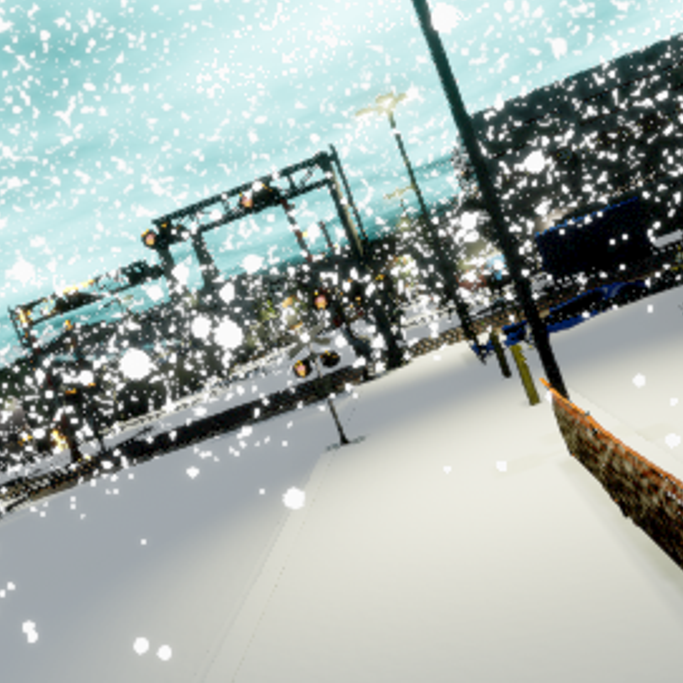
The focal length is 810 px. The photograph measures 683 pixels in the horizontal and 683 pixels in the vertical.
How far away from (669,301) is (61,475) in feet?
88.5

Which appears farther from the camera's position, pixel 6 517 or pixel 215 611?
pixel 6 517

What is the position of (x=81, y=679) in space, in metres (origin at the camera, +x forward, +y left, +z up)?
(10.02, 3.25, -4.20)

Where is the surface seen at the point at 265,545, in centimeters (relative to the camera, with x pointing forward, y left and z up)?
(1291, 123, -325)

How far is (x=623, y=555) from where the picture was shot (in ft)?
24.2

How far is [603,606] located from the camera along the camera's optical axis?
6.56m

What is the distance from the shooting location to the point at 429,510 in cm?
1093

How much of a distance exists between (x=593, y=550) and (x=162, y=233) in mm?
26062

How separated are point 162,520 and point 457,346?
15.8 meters

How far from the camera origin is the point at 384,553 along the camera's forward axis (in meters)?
9.82

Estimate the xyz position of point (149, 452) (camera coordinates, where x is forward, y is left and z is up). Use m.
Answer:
(34.24, 8.23, -4.71)

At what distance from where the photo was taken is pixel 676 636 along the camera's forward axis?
5755 mm

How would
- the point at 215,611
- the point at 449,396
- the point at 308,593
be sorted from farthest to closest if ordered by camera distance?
the point at 449,396 → the point at 215,611 → the point at 308,593

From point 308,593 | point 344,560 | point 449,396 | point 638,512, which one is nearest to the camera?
point 638,512

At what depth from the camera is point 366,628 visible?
25.5ft

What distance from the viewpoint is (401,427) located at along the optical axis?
711 inches

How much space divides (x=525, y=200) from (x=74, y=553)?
60.0 metres

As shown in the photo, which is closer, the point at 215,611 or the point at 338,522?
the point at 215,611

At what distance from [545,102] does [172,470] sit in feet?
182

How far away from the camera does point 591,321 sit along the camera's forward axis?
1013 inches

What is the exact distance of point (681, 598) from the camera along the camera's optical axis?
6254mm

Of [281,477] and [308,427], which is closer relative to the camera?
[281,477]

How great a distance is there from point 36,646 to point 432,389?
12.8 metres
